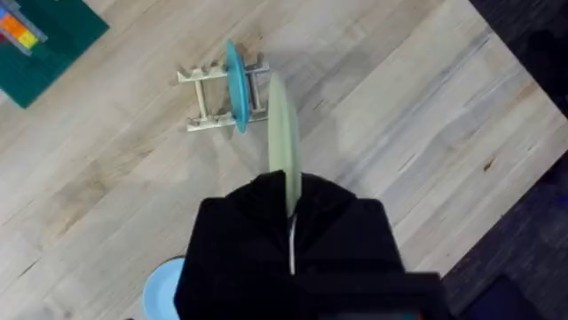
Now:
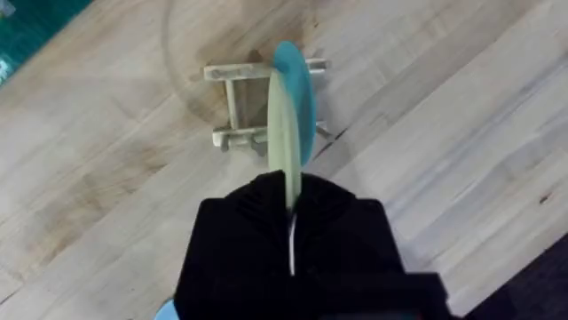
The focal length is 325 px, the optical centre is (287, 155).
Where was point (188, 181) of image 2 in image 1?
[171, 163]
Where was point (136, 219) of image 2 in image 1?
[131, 196]
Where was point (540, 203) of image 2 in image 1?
[485, 170]
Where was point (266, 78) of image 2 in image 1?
[226, 78]
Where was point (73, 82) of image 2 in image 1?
[86, 91]
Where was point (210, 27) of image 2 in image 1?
[183, 45]
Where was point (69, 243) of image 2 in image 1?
[79, 218]
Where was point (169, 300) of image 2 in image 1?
[159, 268]
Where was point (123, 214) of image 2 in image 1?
[121, 192]
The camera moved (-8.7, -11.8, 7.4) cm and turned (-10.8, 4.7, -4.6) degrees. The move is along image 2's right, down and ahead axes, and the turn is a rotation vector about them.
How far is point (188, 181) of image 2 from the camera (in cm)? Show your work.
Same point in image 1: (171, 163)
Lens distortion: small
With the camera's turn undone = (171, 163) rotated by (10.8, -4.7, 4.6) degrees = (140, 89)
Disparity in y = 89 - 181 = -92 px
Pixels from centre = 89 - 155 = -66 px
Depth = (focal length × move down - pixels from centre × move ahead) / disparity = (325 × (-11.8) - (-66) × 7.4) / (-92) = (-3835 - (-488.4)) / (-92) = -3346.6 / (-92) = 36.4 cm
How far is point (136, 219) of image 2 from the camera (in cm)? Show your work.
Same point in image 1: (131, 196)
Lens distortion: small
With the camera's turn undone = (131, 196) rotated by (10.8, -4.7, 4.6) degrees = (97, 121)
Disparity in y = 121 - 219 = -98 px
Pixels from centre = 121 - 155 = -34 px
Depth = (focal length × move down - pixels from centre × move ahead) / disparity = (325 × (-11.8) - (-34) × 7.4) / (-98) = (-3835 - (-251.6)) / (-98) = -3583.4 / (-98) = 36.6 cm
